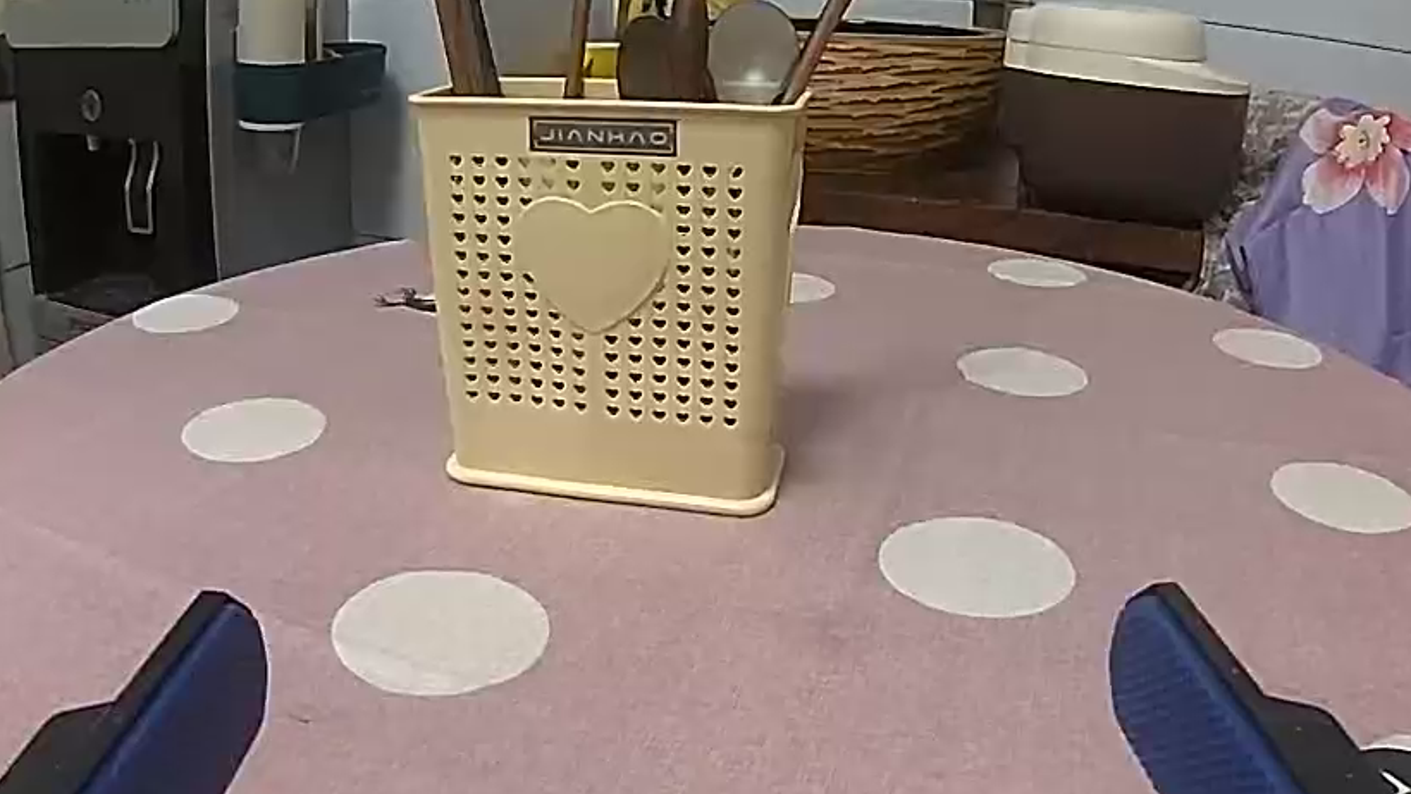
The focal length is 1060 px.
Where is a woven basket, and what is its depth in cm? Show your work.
Position in the image: (900, 88)
Endpoints: (900, 163), (911, 25)
Span in the image = √((911 - 900)² + (163 - 25)²) = 138 px
Real span ≈ 13.6 cm
Distance from the camera = focal length · real span / span in the image = 1060 · 13.6 / 138 = 104.5 cm
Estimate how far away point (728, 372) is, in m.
0.383
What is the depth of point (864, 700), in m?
0.291
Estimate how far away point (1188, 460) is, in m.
0.435
